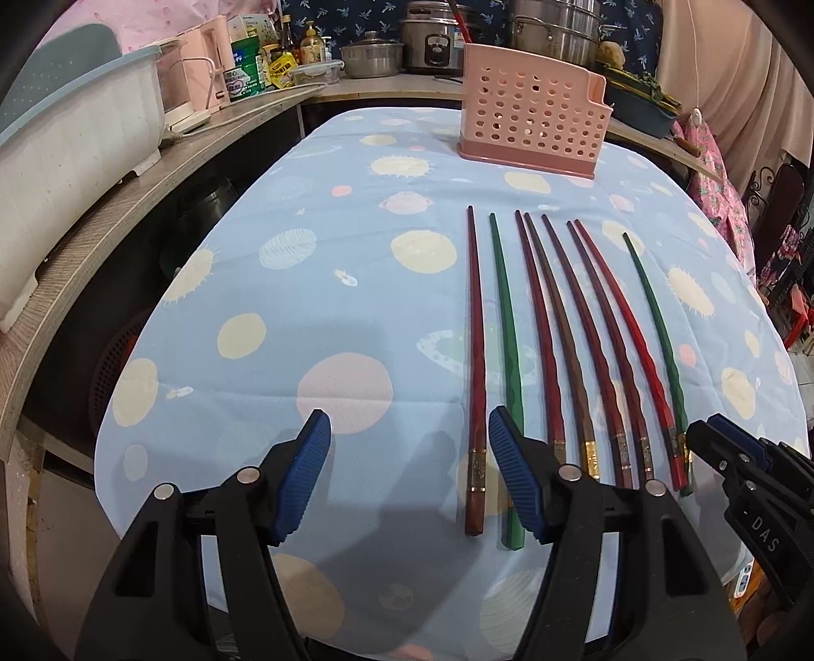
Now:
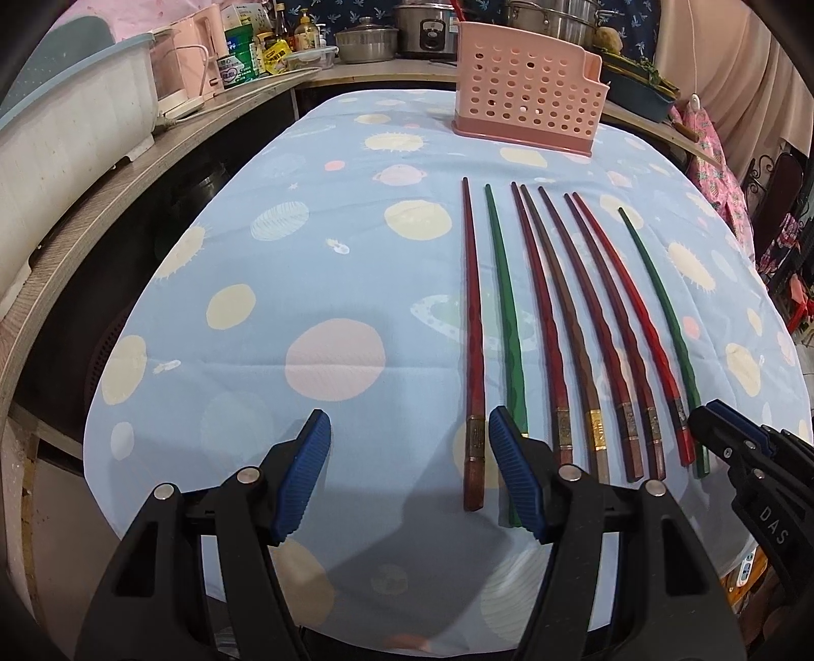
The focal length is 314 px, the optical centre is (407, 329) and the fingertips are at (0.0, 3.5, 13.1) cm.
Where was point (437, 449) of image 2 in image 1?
[441, 479]
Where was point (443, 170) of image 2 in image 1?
[449, 198]
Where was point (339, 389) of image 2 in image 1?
[349, 422]
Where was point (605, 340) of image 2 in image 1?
[602, 373]
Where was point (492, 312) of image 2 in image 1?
[494, 347]
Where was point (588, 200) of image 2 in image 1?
[590, 227]
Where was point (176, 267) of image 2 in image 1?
[186, 291]
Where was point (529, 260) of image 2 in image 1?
[532, 293]
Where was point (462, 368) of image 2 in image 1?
[465, 403]
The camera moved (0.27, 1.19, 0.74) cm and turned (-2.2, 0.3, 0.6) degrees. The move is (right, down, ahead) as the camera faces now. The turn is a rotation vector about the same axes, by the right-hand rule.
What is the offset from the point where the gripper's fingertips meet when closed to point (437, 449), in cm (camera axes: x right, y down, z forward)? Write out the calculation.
In image 1: (441, 479)
Lens distortion: too large to triangulate
Estimated depth ≈ 12.2 cm
Right of the camera ≈ 1.2 cm
Down from the camera ≈ 4.9 cm
Offset = (right, down, depth) − fingertips = (1.2, 4.9, 12.2) − (0.0, 3.5, 13.1) = (1.2, 1.4, -0.9) cm
Between the fingers? maybe
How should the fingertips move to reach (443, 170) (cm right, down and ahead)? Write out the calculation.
In image 1: (449, 198)
Lens distortion: too large to triangulate
Estimated depth ≈ 24.9 cm
Right of the camera ≈ 3.2 cm
Down from the camera ≈ -14.0 cm
Offset = (right, down, depth) − fingertips = (3.2, -14.0, 24.9) − (0.0, 3.5, 13.1) = (3.2, -17.5, 11.8) cm
Between the fingers? no
